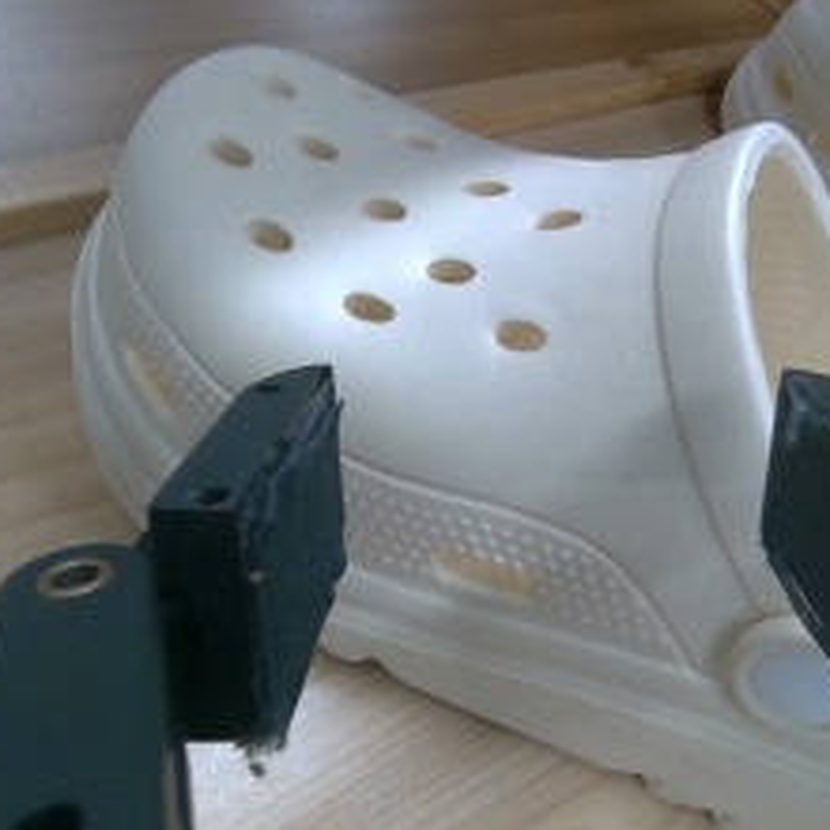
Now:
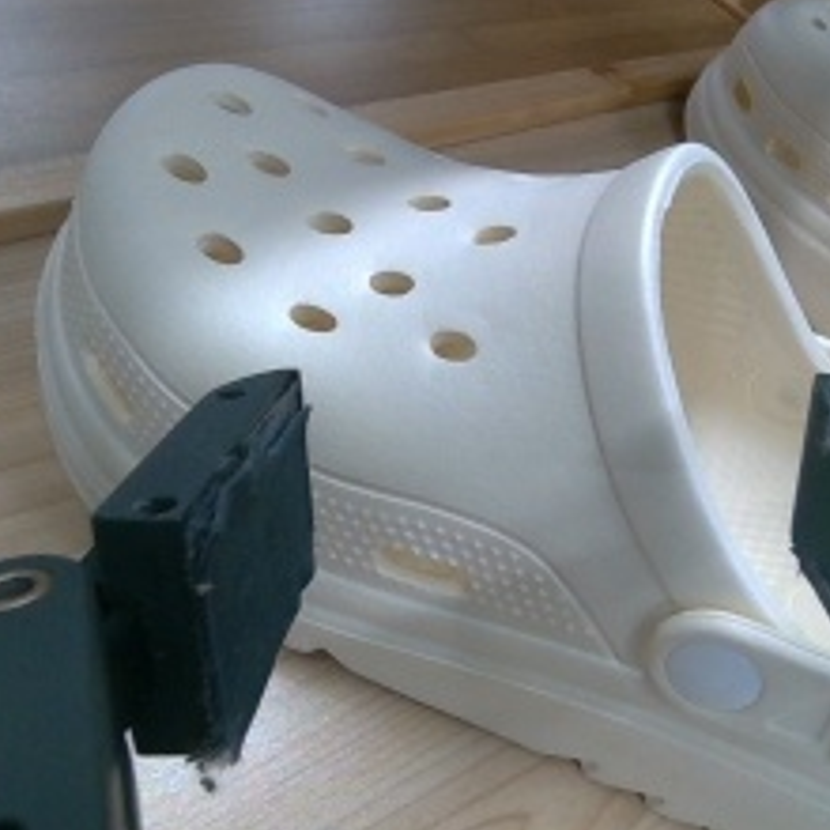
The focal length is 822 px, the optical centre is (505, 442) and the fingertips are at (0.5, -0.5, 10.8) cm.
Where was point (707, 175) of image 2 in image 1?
[782, 156]
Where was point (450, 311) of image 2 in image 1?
[516, 299]
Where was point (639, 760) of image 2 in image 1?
[709, 775]
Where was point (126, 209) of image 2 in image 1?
[169, 194]
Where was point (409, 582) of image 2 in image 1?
[470, 588]
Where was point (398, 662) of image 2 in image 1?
[454, 672]
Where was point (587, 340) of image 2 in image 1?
[668, 329]
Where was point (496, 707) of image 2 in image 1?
[557, 719]
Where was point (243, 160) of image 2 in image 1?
[289, 144]
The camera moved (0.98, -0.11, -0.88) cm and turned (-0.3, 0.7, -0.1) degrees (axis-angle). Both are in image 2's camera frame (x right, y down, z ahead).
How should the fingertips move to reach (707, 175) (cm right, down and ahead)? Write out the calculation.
Same point in image 1: (782, 156)
Lens distortion: small
Corrected for the turn = (782, 156) rotated by (0.3, -0.7, 0.1) degrees = (772, 153)
Disparity in x = 772 - 707 = 65 px
Pixels from centre = 772 - 505 = 267 px
Depth = (focal length × move right - pixels from centre × move ahead) / disparity = (822 × 0.98 - 267 × (-0.88)) / 65 = (805.56 - (-234.96)) / 65 = 1040.52 / 65 = 16.0 cm
Right of the camera = (x - centre x) × depth / focal length = (707 - 505) × 16.0 / 822 = 3.9 cm
Down from the camera = (y - centre y) × depth / focal length = (175 - 442) × 16.0 / 822 = -5.2 cm
Offset = (right, down, depth) - fingertips = (3.9, -5.2, 16.0) - (0.5, -0.5, 10.8) = (3.4, -4.7, 5.2) cm
If I closed now, would that point be between the fingertips? no
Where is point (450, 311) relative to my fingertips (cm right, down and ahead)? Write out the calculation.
Same point in image 1: (516, 299)
Lens distortion: small
Corrected for the turn = (516, 299) rotated by (0.3, -0.7, 0.1) degrees = (506, 295)
Disparity in x = 506 - 450 = 56 px
Pixels from centre = 506 - 505 = 1 px
Depth = (focal length × move right - pixels from centre × move ahead) / disparity = (822 × 0.98 - 1 × (-0.88)) / 56 = (805.56 - (-0.88)) / 56 = 806.44 / 56 = 14.4 cm
Right of the camera = (x - centre x) × depth / focal length = (450 - 505) × 14.4 / 822 = -1.0 cm
Down from the camera = (y - centre y) × depth / focal length = (311 - 442) × 14.4 / 822 = -2.3 cm
Offset = (right, down, depth) - fingertips = (-1.0, -2.3, 14.4) - (0.5, -0.5, 10.8) = (-1.5, -1.8, 3.6) cm
If I closed now, would that point be between the fingertips? no
